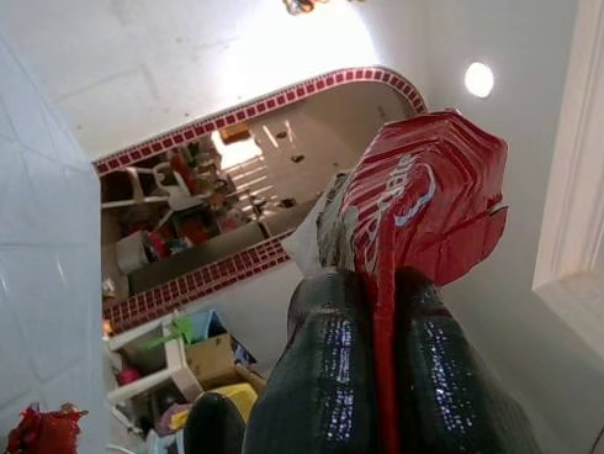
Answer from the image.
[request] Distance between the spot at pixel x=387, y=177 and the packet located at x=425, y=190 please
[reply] 0.011m
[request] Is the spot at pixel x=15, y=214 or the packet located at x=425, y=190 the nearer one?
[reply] The packet located at x=425, y=190
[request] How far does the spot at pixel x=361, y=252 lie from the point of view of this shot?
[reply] 0.101m
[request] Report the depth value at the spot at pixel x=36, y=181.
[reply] 0.490m
